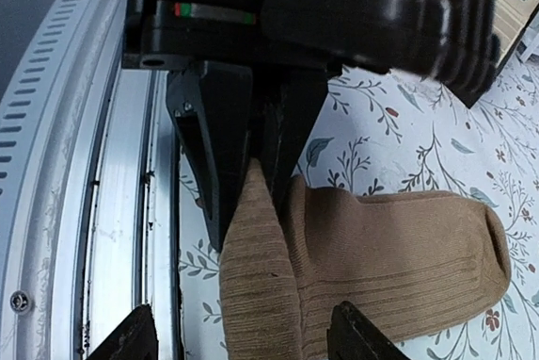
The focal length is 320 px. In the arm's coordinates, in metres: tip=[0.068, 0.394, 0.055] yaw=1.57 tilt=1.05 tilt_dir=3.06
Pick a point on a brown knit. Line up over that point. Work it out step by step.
Brown knit: at (419, 260)
Spot straight below the gripper: (239, 323)
Offset right in the picture: about 0.102 m
Offset up in the picture: about 0.026 m
Picture right, in the arm's axes = (cos(yaw), sin(yaw)) = (cos(1.57), sin(1.57)) = (0.001, 1.000)
Picture up, in the arm's axes = (-sin(yaw), cos(yaw)) = (-1.000, 0.001)
Move = offset right * picture right + offset up * picture up = 0.102 * (0.001, 1.000) + 0.026 * (-1.000, 0.001) = (-0.026, 0.102) m
Target = tip + move = (0.068, 0.394) + (-0.026, 0.102) = (0.042, 0.496) m
Distance to move = sqrt((-0.026)^2 + 0.102^2) = 0.105 m
Lined up before the move (within 0.02 m)? 0.105 >= 0.02, so no
